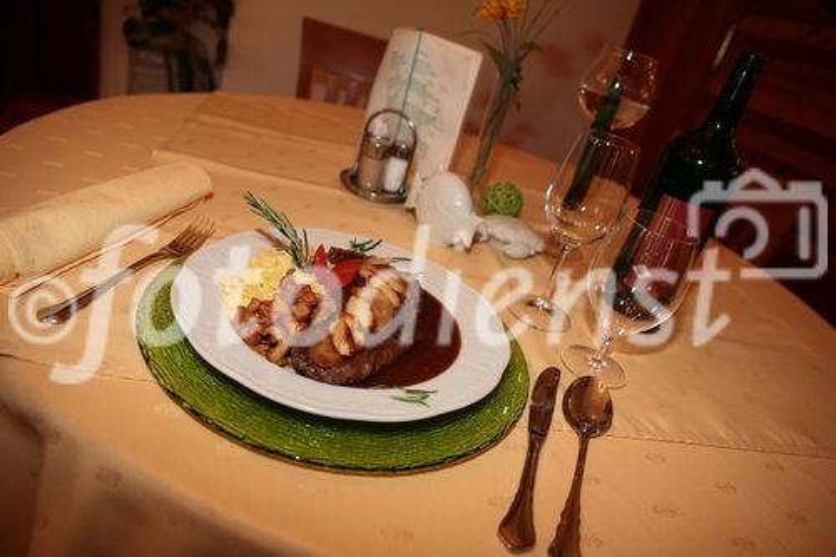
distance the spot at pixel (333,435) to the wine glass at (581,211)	41 cm
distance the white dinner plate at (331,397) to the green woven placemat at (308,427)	3 cm
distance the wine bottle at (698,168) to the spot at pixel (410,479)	48 cm
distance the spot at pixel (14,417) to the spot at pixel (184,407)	12 cm
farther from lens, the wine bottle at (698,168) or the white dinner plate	The wine bottle
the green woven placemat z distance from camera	55 cm
